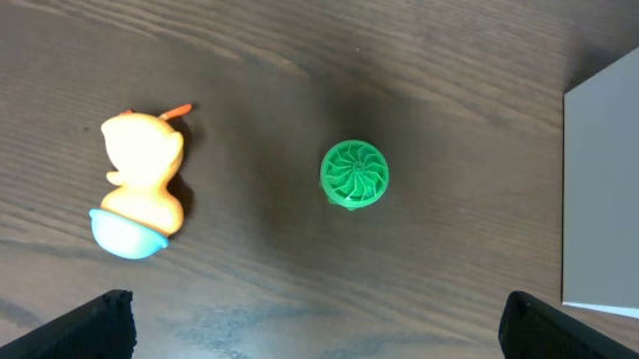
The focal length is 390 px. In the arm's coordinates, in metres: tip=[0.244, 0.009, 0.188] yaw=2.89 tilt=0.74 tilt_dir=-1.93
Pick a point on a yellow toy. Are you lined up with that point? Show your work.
Yellow toy: at (136, 218)
Going straight down, the gripper lands at: (284, 295)
Offset right in the picture ≈ -0.099 m
Offset up in the picture ≈ 0.048 m
Picture right, in the arm's axes = (cos(yaw), sin(yaw)) = (cos(2.89), sin(2.89)) = (-0.969, 0.249)
Picture up, in the arm's axes = (-sin(yaw), cos(yaw)) = (-0.249, -0.969)
Move = offset right × picture right + offset up × picture up = -0.099 × (-0.969, 0.249) + 0.048 × (-0.249, -0.969) = (0.084, -0.071) m
Goal = tip + move = (0.244, 0.009) + (0.084, -0.071) = (0.328, -0.062) m
Length of the move = √(0.084² + (-0.071)²) = 0.110 m
Lined up (within 0.02 m)? 0.110 ≥ 0.02, so no
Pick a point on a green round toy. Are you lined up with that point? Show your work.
Green round toy: at (352, 167)
Going straight down, the gripper lands at: (284, 295)
Offset right in the picture ≈ 0.047 m
Offset up in the picture ≈ 0.092 m
Picture right, in the arm's axes = (cos(yaw), sin(yaw)) = (cos(2.89), sin(2.89)) = (-0.969, 0.249)
Picture up, in the arm's axes = (-sin(yaw), cos(yaw)) = (-0.249, -0.969)
Move = offset right × picture right + offset up × picture up = 0.047 × (-0.969, 0.249) + 0.092 × (-0.249, -0.969) = (-0.068, -0.077) m
Goal = tip + move = (0.244, 0.009) + (-0.068, -0.077) = (0.176, -0.068) m
Length of the move = √((-0.068)² + (-0.077)²) = 0.103 m
Lined up (within 0.02 m)? 0.103 ≥ 0.02, so no
